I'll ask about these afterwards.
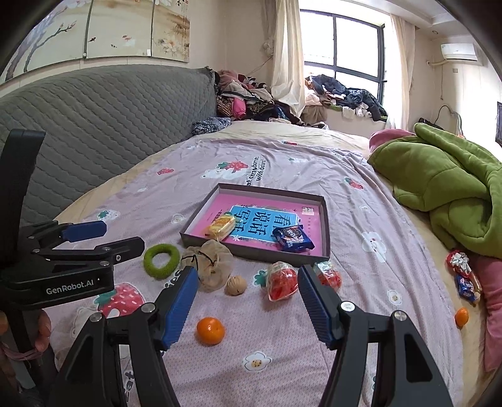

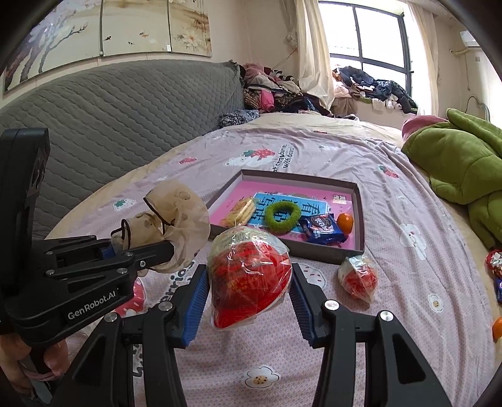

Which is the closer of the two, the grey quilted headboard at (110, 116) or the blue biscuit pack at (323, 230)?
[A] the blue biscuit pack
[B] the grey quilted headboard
A
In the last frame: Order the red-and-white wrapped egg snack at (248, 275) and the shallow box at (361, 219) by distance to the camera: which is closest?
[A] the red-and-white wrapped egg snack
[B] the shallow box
A
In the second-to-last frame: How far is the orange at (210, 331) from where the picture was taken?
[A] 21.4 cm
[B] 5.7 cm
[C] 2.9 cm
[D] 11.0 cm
A
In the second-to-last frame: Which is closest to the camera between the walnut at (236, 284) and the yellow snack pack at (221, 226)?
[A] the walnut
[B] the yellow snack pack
A
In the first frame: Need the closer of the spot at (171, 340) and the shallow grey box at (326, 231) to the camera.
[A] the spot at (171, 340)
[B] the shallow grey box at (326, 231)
A
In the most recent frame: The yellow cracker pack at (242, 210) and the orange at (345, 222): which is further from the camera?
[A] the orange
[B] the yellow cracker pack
B
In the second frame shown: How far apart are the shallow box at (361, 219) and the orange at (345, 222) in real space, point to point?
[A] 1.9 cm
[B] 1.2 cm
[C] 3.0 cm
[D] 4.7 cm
D
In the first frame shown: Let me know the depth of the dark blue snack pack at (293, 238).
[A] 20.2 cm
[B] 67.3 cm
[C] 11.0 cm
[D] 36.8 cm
D
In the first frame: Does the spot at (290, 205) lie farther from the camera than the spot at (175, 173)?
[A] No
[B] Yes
A
